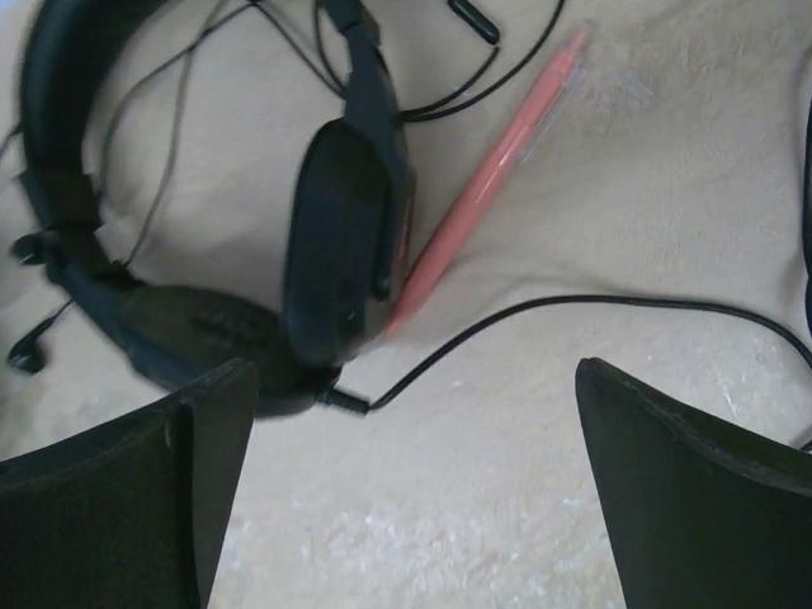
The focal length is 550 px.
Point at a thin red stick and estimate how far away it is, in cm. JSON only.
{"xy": [482, 190], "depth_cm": 22.5}
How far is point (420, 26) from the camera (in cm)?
22.1
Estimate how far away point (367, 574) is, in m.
0.28
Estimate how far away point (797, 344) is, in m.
0.22
